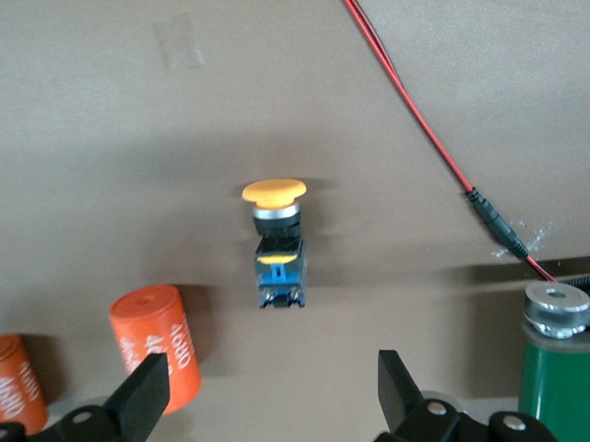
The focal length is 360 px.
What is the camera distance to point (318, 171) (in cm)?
23.2

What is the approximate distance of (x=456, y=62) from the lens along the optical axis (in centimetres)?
20.5

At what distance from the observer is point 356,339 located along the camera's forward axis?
27.0 cm

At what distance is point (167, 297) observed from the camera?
249mm

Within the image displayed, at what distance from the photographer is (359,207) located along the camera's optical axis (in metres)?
0.237

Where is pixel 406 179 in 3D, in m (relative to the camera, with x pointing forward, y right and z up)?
(0.229, 0.069, 0.029)

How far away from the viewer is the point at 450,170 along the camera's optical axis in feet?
0.738

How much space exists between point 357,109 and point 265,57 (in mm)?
63

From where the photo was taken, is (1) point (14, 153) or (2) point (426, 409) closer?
(2) point (426, 409)

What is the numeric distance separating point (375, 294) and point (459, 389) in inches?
4.27

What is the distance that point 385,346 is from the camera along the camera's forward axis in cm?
27.1

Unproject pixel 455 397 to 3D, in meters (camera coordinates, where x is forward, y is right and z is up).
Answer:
(0.280, 0.125, -0.136)

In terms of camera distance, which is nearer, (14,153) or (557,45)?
(557,45)

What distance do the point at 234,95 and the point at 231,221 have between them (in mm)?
83

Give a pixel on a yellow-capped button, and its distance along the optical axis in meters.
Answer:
(276, 240), 0.221 meters

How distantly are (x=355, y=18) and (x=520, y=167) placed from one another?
5.31 inches

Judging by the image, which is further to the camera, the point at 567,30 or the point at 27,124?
the point at 27,124

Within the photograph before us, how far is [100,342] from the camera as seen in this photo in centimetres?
28.9
